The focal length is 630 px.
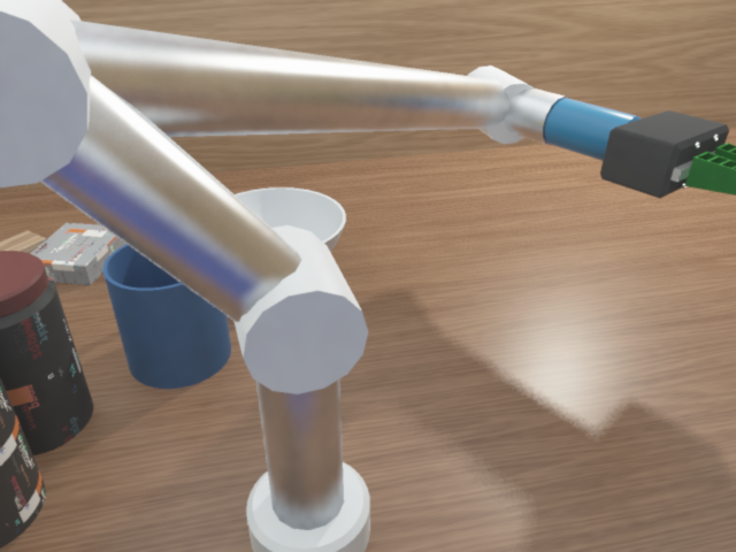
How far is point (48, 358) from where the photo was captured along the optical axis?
0.445 m

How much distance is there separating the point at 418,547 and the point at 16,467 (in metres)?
0.260

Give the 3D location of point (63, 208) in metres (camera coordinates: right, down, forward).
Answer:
(-0.396, -0.088, 0.826)

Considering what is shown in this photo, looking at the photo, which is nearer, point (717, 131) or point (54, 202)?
point (717, 131)

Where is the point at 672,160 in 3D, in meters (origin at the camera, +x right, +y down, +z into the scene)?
(0.228, -0.086, 0.475)

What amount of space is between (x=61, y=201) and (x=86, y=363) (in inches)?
14.34

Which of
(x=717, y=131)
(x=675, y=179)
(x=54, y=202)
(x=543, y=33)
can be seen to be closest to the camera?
(x=675, y=179)

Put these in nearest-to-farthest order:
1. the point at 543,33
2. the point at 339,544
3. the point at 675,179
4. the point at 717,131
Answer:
the point at 339,544 → the point at 675,179 → the point at 717,131 → the point at 543,33

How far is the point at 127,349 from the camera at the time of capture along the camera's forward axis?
20.91 inches

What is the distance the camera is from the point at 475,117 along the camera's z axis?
54.6cm

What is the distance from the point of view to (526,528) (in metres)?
0.423

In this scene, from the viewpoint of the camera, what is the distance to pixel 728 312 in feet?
2.065

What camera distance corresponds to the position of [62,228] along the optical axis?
2.388 ft

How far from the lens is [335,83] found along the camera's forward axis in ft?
1.191

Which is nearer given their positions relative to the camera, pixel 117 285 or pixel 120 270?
pixel 117 285

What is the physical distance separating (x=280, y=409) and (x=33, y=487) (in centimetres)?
21.0

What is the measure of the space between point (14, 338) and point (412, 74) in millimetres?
324

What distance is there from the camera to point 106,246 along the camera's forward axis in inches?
27.40

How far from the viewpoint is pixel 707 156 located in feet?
1.610

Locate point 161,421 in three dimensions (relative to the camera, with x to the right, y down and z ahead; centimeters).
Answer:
(-16.5, 11.6, 50.6)

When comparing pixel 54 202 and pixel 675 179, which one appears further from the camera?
pixel 54 202

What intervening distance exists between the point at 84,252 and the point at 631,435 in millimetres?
563

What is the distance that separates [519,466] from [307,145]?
1.984ft
